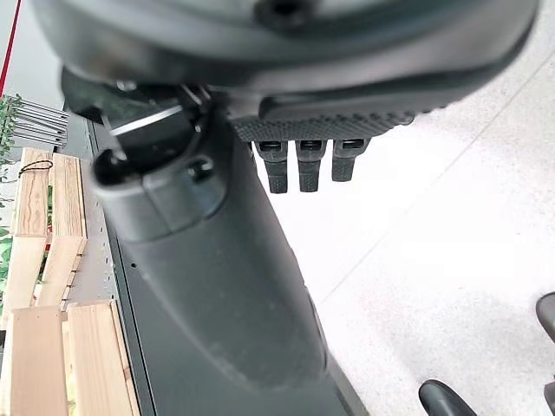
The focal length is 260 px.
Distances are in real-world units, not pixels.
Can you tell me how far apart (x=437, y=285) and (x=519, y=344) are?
0.458 ft

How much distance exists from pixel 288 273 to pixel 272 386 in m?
0.04

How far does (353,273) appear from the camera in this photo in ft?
1.97

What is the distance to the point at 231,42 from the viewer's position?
0.137 feet

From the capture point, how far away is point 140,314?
47.7 centimetres

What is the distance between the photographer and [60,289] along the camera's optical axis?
69.4cm

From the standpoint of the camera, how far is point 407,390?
1.665 ft

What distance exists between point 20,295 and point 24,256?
5.42 inches

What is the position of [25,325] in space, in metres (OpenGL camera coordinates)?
(-0.381, -0.167, -0.390)

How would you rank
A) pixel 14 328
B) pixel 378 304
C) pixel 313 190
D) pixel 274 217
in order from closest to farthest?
pixel 274 217 → pixel 313 190 → pixel 14 328 → pixel 378 304

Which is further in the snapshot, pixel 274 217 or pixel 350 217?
pixel 350 217

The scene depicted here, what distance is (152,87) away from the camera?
0.164 ft

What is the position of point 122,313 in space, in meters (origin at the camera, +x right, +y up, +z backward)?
(-0.272, -0.173, -0.463)

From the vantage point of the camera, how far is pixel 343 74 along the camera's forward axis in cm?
4.8

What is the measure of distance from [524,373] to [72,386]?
68.1 centimetres

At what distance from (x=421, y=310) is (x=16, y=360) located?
0.66 meters

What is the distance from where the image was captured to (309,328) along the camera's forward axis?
78 millimetres

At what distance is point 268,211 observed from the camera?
6.8 cm

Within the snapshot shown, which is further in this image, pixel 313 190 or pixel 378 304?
pixel 378 304

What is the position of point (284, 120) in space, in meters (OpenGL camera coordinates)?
(0.002, 0.024, -0.064)

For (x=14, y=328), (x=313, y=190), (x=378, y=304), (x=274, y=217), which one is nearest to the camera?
(x=274, y=217)

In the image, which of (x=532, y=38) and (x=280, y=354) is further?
(x=532, y=38)

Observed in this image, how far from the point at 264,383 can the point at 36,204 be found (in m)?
0.89
